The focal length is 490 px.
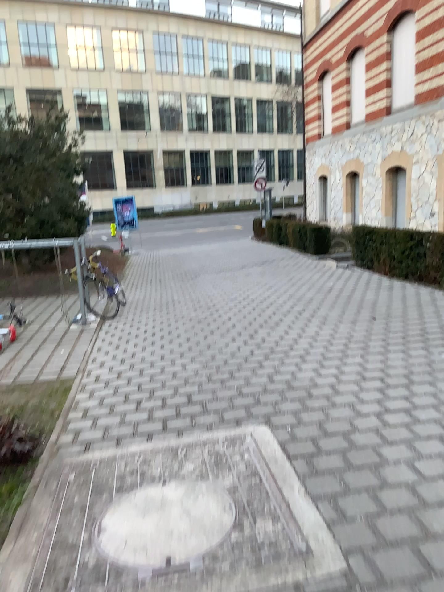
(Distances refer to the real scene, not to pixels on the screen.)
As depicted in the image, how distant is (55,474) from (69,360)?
216cm

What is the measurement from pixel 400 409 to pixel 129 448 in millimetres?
1781

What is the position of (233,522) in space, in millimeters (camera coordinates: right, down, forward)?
(57, 1064, 2242)

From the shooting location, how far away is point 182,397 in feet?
12.5

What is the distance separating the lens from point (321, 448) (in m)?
2.85

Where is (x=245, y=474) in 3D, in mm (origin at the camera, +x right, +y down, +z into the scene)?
(129, 988, 2631)

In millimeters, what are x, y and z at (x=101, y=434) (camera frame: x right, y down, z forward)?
(-799, 973, 3293)

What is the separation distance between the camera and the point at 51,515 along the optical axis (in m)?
2.41

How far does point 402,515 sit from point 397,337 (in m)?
2.71

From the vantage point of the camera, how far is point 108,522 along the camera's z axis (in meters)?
2.32

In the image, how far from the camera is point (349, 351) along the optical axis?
4469 millimetres

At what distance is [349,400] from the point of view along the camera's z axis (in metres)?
3.49

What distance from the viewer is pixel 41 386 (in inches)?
165

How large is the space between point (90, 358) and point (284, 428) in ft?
8.20

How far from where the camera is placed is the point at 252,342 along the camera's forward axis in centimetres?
498

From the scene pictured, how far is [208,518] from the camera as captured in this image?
229cm

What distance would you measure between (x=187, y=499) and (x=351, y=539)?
0.81 meters
